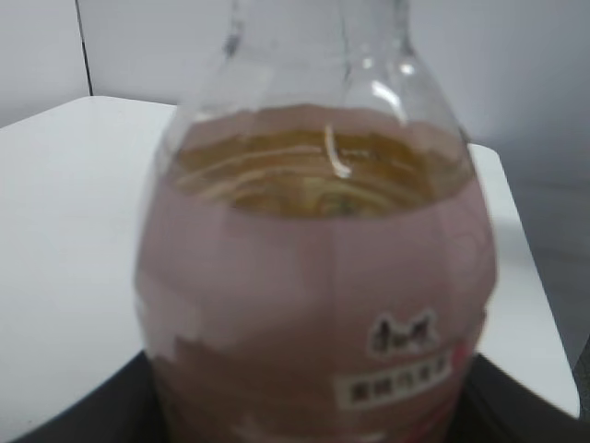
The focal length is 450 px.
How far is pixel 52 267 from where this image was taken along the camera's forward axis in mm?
287

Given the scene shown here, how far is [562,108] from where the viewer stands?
0.443 meters

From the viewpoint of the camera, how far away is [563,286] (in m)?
0.531

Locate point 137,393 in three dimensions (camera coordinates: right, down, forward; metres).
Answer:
(-0.025, 0.029, 0.072)

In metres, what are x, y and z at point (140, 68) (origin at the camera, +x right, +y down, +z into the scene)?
(-0.191, -0.170, 0.553)

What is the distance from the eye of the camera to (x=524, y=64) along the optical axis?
43.6 cm

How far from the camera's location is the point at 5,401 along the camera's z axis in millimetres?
205

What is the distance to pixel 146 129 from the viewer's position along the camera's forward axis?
1.595ft

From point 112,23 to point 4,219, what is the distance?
30.8 cm

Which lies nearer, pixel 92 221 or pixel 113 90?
pixel 92 221

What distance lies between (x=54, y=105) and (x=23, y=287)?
368 mm

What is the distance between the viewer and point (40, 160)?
1.330 ft

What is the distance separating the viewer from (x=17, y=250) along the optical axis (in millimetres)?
298

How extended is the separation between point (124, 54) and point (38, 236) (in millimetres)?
317

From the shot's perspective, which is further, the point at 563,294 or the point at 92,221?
the point at 563,294

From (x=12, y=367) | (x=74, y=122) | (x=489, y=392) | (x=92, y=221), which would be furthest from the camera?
(x=74, y=122)

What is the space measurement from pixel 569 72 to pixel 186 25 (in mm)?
393

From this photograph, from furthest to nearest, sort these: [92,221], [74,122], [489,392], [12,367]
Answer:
[74,122]
[92,221]
[12,367]
[489,392]

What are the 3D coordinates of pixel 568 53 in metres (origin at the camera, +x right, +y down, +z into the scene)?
(0.249, -0.142, 0.420)

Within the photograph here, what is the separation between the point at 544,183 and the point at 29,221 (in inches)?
18.88

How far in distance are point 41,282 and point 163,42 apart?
1.131ft

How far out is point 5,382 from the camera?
0.701 feet

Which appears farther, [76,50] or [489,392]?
[76,50]
